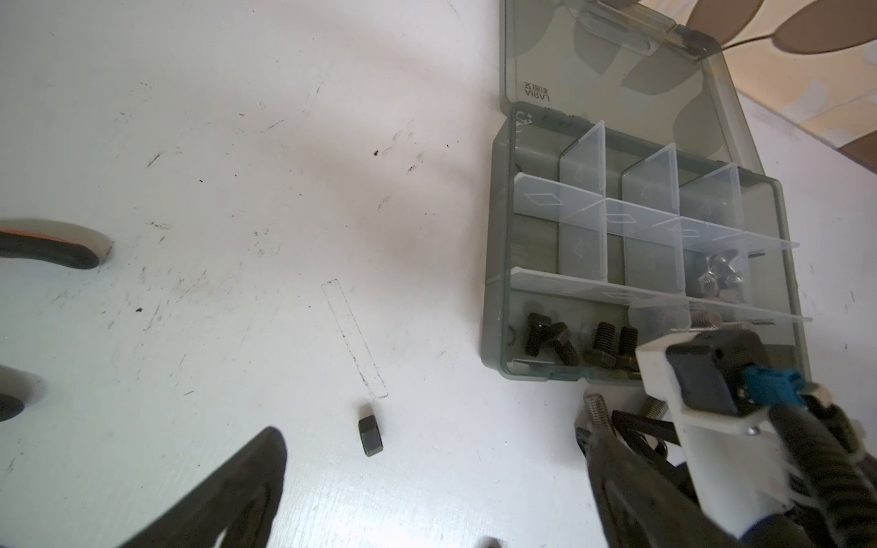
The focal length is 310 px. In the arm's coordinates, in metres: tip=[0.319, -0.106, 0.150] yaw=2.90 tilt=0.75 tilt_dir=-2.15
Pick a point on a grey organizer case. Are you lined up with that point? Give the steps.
Grey organizer case: at (492, 285)
Going straight down, the gripper lands at: (381, 391)
Offset right in the image ≈ 0.080 m
Offset up in the image ≈ 0.073 m
Image right, in the arm's axes = (cos(yaw), sin(yaw)) = (cos(2.90), sin(2.90)) = (-0.971, 0.239)
Image up, in the arm's axes = (-sin(yaw), cos(yaw)) = (-0.239, -0.971)
Move = offset right · image right + offset up · image up = 0.080 · (-0.971, 0.239) + 0.073 · (-0.239, -0.971) = (-0.095, -0.052) m
Target = tip + move = (0.319, -0.106) + (-0.095, -0.052) = (0.224, -0.158) m
Length of the move = √((-0.095)² + (-0.052)²) = 0.108 m
Lined up (within 0.02 m)? 0.108 ≥ 0.02, so no
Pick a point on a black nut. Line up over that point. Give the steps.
Black nut: at (371, 434)
Going straight down, the gripper lands at: (381, 391)
Offset right in the image ≈ -0.008 m
Offset up in the image ≈ -0.024 m
Image right, in the arm's axes = (cos(yaw), sin(yaw)) = (cos(2.90), sin(2.90)) = (-0.971, 0.239)
Image up, in the arm's axes = (-sin(yaw), cos(yaw)) = (-0.239, -0.971)
Move = offset right · image right + offset up · image up = -0.008 · (-0.971, 0.239) + (-0.024) · (-0.239, -0.971) = (0.014, 0.021) m
Target = tip + move = (0.319, -0.106) + (0.014, 0.021) = (0.333, -0.085) m
Length of the move = √(0.014² + 0.021²) = 0.025 m
Already lined up (within 0.02 m)? 0.025 ≥ 0.02, so no
